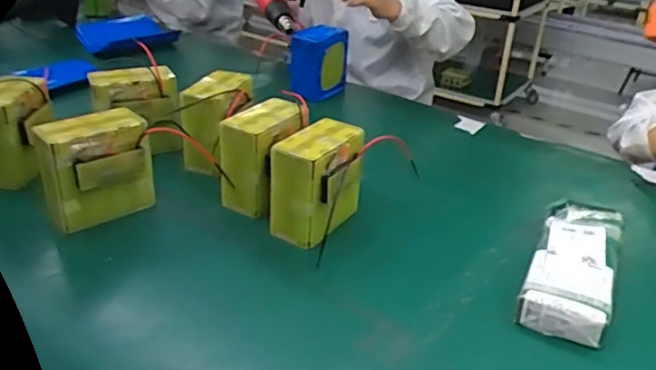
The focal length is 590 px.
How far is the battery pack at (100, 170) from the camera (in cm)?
84.9
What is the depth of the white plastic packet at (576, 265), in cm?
80.8
